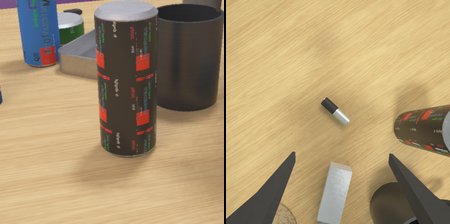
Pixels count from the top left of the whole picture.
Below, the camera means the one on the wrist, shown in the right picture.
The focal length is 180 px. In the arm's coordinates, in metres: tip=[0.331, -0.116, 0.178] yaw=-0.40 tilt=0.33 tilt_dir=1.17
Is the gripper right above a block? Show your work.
Block: pixel (334, 193)
Going straight down, the gripper lands at: (338, 141)
Gap right in the image ≈ -0.004 m
Gap up in the image ≈ -0.066 m
Image right, in the arm's axes = (cos(yaw), sin(yaw)) = (cos(-0.40), sin(-0.40)) = (0.921, -0.389)
Image up, in the arm's axes = (-sin(yaw), cos(yaw)) = (0.389, 0.921)
Move = gap right · image right + gap up · image up = -0.004 · (0.921, -0.389) + (-0.066) · (0.389, 0.921) = (-0.029, -0.059) m
New position = tip + move = (0.331, -0.116) + (-0.029, -0.059) = (0.302, -0.175) m
Length of the move = √((-0.029)² + (-0.059)²) = 0.066 m
Lined up (within 0.02 m)? 0.066 ≥ 0.02, so no
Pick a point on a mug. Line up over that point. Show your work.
Mug: pixel (392, 206)
Going straight down, the gripper lands at: (338, 141)
Gap right in the image ≈ 0.065 m
Gap up in the image ≈ -0.068 m
Image right, in the arm's axes = (cos(yaw), sin(yaw)) = (cos(-0.40), sin(-0.40)) = (0.921, -0.389)
Image up, in the arm's axes = (-sin(yaw), cos(yaw)) = (0.389, 0.921)
Move = gap right · image right + gap up · image up = 0.065 · (0.921, -0.389) + (-0.068) · (0.389, 0.921) = (0.033, -0.088) m
New position = tip + move = (0.331, -0.116) + (0.033, -0.088) = (0.364, -0.204) m
Length of the move = √(0.033² + (-0.088)²) = 0.094 m
Already lined up (within 0.02 m)? 0.094 ≥ 0.02, so no
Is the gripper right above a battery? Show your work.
Battery: pixel (335, 111)
Going straight down, the gripper lands at: (338, 141)
Gap right in the image ≈ -0.006 m
Gap up in the image ≈ 0.047 m
Image right, in the arm's axes = (cos(yaw), sin(yaw)) = (cos(-0.40), sin(-0.40)) = (0.921, -0.389)
Image up, in the arm's axes = (-sin(yaw), cos(yaw)) = (0.389, 0.921)
Move = gap right · image right + gap up · image up = -0.006 · (0.921, -0.389) + 0.047 · (0.389, 0.921) = (0.013, 0.046) m
New position = tip + move = (0.331, -0.116) + (0.013, 0.046) = (0.344, -0.070) m
Length of the move = √(0.013² + 0.046²) = 0.048 m
Lined up (within 0.02 m)? 0.048 ≥ 0.02, so no
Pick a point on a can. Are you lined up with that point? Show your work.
Can: pixel (425, 129)
Going straight down, the gripper lands at: (338, 141)
Gap right in the image ≈ 0.085 m
Gap up in the image ≈ 0.024 m
Image right, in the arm's axes = (cos(yaw), sin(yaw)) = (cos(-0.40), sin(-0.40)) = (0.921, -0.389)
Image up, in the arm's axes = (-sin(yaw), cos(yaw)) = (0.389, 0.921)
Move = gap right · image right + gap up · image up = 0.085 · (0.921, -0.389) + 0.024 · (0.389, 0.921) = (0.088, -0.011) m
New position = tip + move = (0.331, -0.116) + (0.088, -0.011) = (0.419, -0.127) m
Length of the move = √(0.088² + (-0.011)²) = 0.089 m
Lined up (within 0.02 m)? 0.089 ≥ 0.02, so no
